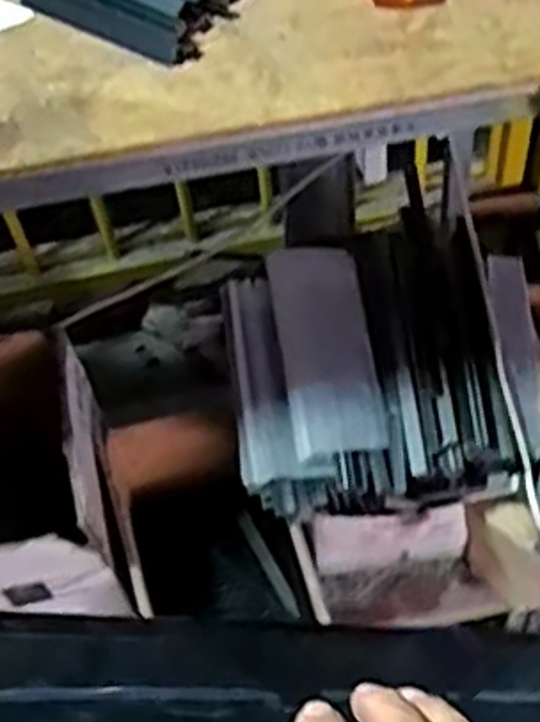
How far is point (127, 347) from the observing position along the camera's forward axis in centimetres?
196.0

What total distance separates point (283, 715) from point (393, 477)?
801 millimetres

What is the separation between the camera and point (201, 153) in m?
0.921

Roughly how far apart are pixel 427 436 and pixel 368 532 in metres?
0.186

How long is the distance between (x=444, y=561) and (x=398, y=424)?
13.11 inches

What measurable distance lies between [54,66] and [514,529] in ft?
2.436

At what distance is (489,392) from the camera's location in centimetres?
122.5

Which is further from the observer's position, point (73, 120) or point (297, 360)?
point (297, 360)

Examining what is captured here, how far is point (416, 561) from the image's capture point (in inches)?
55.54

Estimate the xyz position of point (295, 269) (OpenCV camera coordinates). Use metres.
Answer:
(0.036, -0.113, 1.311)

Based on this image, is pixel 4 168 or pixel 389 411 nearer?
pixel 4 168

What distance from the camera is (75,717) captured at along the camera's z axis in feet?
1.166

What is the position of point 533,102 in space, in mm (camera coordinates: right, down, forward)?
(248, -238, 958)

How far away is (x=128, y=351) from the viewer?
1.958m

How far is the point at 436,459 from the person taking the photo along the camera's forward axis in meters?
1.182

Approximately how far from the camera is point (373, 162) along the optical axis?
1.834m

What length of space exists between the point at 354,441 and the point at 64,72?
0.505 metres

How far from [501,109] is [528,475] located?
450 millimetres

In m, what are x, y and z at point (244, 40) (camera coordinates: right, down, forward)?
(-0.021, -0.293, 0.985)

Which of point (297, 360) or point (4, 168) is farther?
point (297, 360)

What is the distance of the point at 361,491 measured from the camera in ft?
3.981
